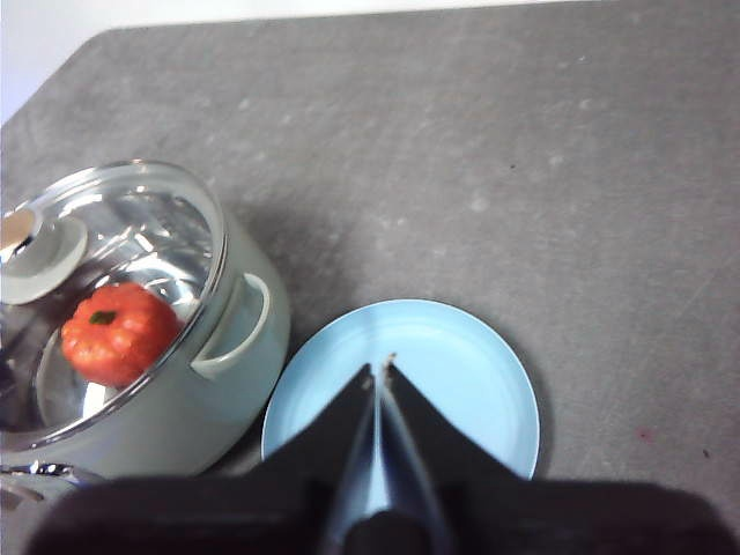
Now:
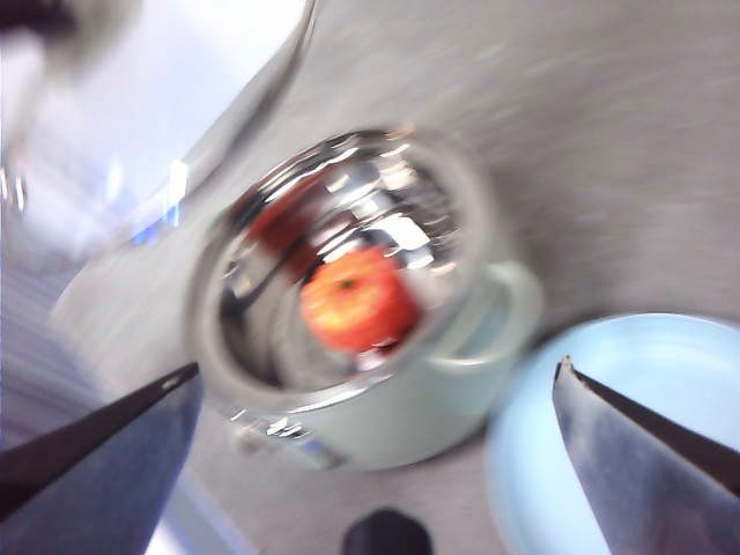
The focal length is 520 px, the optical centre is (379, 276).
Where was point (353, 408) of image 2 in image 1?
[113, 424]
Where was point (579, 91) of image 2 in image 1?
[320, 135]
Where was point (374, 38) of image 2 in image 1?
[132, 91]
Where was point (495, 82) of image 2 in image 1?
[250, 129]
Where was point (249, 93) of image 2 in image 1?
out of view
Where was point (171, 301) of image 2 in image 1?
out of view
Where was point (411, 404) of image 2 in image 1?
[177, 411]
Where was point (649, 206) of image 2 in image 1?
[377, 221]
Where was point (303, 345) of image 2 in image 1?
[70, 390]
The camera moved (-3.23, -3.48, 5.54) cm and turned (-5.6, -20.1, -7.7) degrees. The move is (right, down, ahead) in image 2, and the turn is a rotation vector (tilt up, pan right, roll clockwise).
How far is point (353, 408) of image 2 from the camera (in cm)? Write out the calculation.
In image 1: (113, 424)
Lens distortion: small
Corrected for the turn = (113, 424) rotated by (5.6, 20.1, 7.7) degrees = (306, 337)
Parallax in y = 337 - 408 = -71 px
Pixels from centre = 337 - 276 = 61 px
Depth = (focal length · move down - pixels from centre · move ahead) / parallax = (520 · (-3.48) - 61 · 5.54) / (-71) = (-1809.6 - 337.94) / (-71) = -2147.54 / (-71) = 30.2 cm
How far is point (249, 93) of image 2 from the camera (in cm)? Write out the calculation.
In image 1: out of view, so can't triangulate
Depth by eye ≈ 88.3 cm
